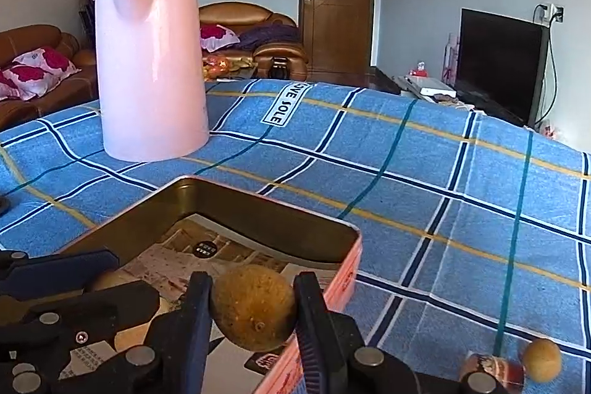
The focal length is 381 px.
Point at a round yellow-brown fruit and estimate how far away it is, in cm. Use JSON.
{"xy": [255, 316], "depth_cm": 10.1}
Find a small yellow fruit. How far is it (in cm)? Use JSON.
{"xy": [542, 359], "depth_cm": 15.4}
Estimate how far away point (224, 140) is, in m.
0.48
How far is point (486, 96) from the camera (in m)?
1.59
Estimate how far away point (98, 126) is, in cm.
49.9
